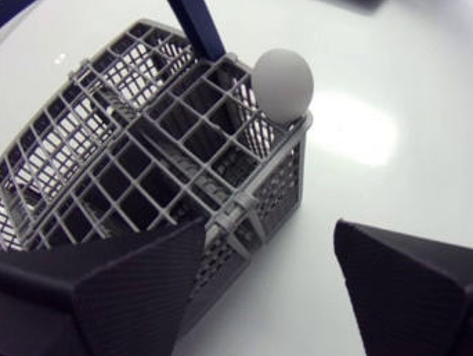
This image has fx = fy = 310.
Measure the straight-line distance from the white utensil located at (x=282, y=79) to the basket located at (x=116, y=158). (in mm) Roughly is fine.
93 mm.
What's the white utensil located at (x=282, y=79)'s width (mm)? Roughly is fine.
26 mm.
